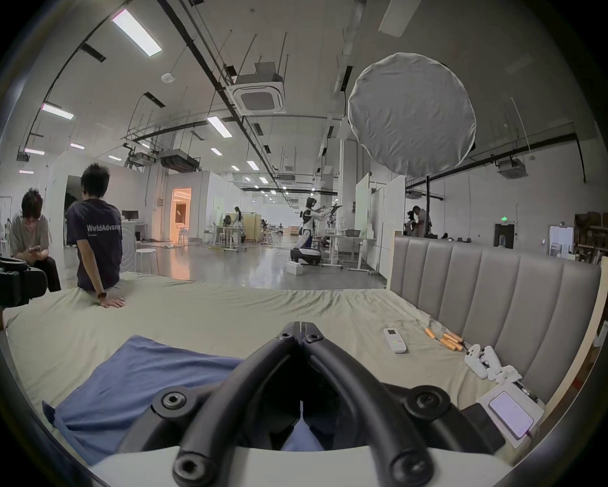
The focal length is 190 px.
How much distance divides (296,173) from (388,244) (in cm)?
575.5

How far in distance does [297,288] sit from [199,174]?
6654 millimetres

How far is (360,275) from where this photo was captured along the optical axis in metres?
3.52

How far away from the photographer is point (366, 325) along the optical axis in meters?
0.67

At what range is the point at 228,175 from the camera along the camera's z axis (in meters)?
7.37

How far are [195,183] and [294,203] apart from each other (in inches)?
164.33

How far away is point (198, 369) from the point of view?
344 millimetres

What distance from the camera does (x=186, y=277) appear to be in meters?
2.67

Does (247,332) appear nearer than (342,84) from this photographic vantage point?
Yes

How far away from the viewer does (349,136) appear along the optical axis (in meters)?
5.62

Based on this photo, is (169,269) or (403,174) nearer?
(403,174)

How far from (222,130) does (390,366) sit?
557.2 cm

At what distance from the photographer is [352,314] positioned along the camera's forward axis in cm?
75.8

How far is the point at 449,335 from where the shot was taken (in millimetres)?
497

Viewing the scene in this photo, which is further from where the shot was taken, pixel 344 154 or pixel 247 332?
pixel 344 154

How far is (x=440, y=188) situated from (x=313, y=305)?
977.8cm

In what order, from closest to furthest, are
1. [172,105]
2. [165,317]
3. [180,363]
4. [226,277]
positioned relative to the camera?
1. [180,363]
2. [165,317]
3. [226,277]
4. [172,105]

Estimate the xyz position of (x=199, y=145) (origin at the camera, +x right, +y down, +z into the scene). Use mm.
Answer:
(-4350, -4084, 6237)

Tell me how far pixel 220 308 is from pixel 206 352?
320 millimetres

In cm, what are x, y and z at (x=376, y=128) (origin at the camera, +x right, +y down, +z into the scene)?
(48.4, -76.3, 101.4)

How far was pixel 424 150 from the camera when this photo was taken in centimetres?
92.0

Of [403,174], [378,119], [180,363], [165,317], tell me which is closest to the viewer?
[180,363]

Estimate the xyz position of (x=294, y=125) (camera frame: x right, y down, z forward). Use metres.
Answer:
(-0.364, -4.444, 6.038)
